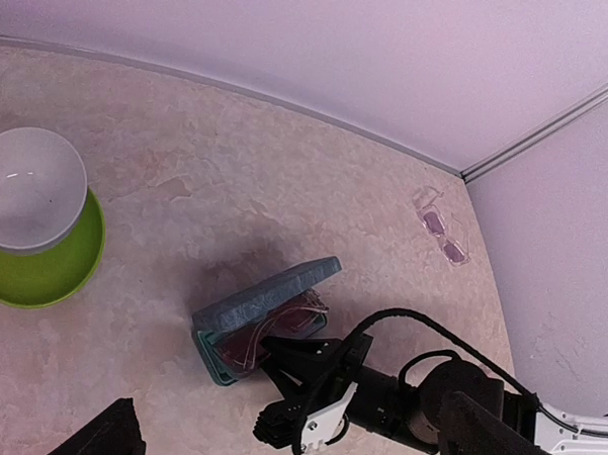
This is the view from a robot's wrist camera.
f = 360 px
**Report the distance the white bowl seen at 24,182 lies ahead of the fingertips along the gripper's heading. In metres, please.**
0.212 m

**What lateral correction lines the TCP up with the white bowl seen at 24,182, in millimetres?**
249 mm to the left

